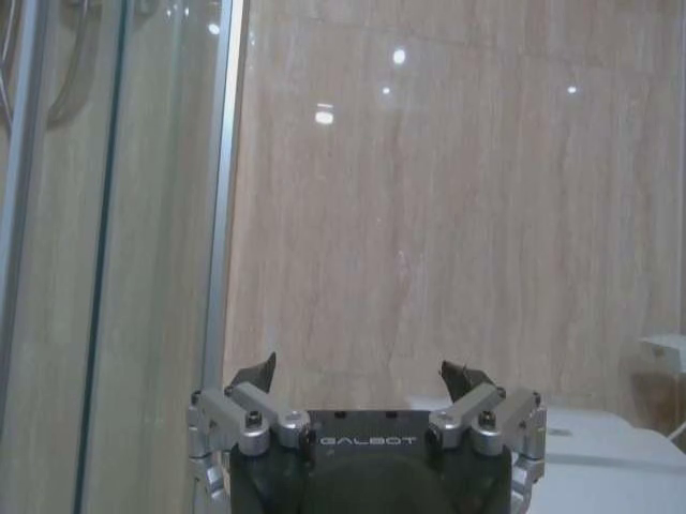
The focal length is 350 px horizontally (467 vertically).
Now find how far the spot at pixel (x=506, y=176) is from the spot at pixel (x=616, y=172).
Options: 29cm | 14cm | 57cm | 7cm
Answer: 29cm
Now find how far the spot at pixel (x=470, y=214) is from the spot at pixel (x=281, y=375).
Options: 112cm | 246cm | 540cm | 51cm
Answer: 51cm
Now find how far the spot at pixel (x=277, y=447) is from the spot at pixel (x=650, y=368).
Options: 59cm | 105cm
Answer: 105cm
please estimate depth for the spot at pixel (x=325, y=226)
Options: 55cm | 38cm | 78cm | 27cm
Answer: 78cm
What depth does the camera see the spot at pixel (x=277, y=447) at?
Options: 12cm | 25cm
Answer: 12cm
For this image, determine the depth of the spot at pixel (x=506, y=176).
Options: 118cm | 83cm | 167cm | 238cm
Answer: 83cm
